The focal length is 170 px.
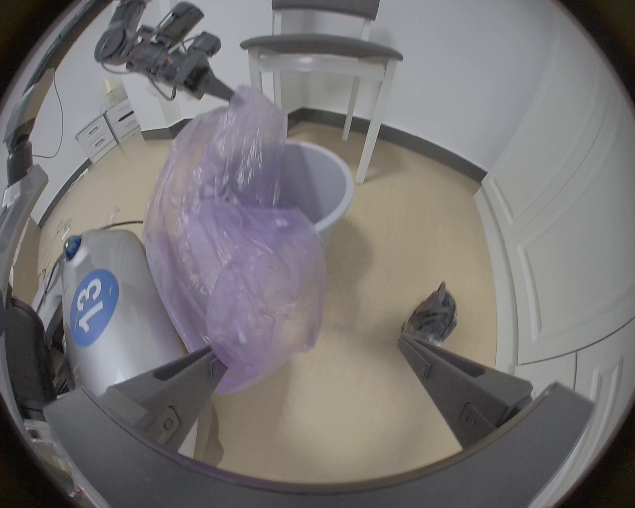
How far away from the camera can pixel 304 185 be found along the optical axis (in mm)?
334

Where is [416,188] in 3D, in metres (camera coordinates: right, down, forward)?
(0.416, -0.275, 0.631)

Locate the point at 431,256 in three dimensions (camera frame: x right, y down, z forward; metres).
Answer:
(0.348, 0.007, 0.464)

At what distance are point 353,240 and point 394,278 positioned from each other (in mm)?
150

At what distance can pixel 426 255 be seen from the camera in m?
0.47

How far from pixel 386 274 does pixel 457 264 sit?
27.4 cm

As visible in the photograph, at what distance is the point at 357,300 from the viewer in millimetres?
387

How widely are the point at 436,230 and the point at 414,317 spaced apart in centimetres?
38.9

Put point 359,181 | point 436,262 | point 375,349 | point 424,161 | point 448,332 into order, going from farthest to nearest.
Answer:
point 424,161 → point 359,181 → point 436,262 → point 375,349 → point 448,332

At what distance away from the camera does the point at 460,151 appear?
683mm

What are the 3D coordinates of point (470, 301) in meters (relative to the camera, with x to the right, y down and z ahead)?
(0.456, 0.141, 0.394)

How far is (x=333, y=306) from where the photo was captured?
376 millimetres

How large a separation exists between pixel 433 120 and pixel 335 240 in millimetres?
872

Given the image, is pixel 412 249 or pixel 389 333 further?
pixel 412 249

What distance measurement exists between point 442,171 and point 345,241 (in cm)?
78.4

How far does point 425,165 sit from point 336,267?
0.80 meters

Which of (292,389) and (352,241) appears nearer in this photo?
(292,389)

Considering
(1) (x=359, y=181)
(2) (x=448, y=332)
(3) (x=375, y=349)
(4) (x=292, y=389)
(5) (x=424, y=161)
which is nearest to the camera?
(2) (x=448, y=332)

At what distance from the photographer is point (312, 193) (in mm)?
338

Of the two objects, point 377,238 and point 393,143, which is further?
point 393,143

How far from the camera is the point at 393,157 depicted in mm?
745

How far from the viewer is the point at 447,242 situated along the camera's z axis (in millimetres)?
497

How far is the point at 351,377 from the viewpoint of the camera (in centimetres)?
30.1
